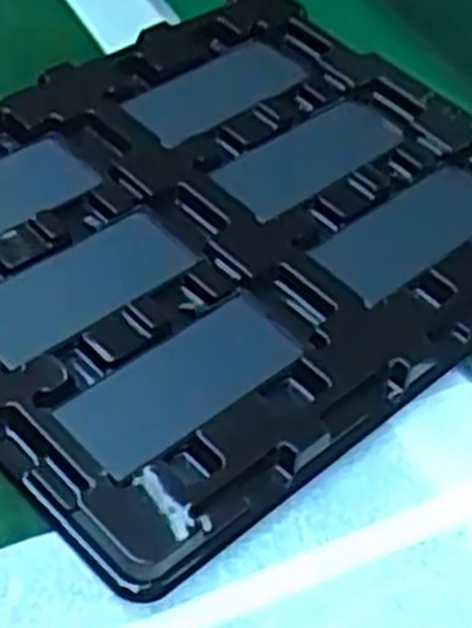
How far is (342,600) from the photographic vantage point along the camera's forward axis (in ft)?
1.03

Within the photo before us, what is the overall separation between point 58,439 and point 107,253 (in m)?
0.09

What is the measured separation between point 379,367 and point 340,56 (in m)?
0.19

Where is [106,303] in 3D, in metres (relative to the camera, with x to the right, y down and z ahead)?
(-0.049, -0.004, 0.367)

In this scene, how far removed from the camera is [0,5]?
0.54 meters

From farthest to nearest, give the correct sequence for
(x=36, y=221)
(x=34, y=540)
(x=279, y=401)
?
(x=36, y=221), (x=279, y=401), (x=34, y=540)

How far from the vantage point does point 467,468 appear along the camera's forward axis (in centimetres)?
36.0

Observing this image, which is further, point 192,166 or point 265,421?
point 192,166

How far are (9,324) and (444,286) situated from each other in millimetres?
170

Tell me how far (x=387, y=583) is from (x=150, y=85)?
25.3cm

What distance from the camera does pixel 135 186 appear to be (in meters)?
0.42

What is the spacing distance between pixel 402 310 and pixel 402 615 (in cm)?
12.2

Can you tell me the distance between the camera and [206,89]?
0.46 meters

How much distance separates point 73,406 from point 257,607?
0.301ft

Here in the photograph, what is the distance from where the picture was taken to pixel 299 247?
1.320ft

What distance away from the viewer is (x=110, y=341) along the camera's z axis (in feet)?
1.18

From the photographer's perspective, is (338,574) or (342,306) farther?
(342,306)

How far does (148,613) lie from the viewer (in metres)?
0.30

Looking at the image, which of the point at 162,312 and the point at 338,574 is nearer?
the point at 338,574

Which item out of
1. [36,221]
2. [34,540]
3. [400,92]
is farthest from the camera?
[400,92]

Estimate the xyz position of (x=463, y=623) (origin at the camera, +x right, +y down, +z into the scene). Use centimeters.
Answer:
(7.3, 10.0, 31.5)

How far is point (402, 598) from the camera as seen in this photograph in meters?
0.32

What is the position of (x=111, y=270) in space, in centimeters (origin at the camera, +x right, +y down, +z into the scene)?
(-4.8, -1.6, 37.6)
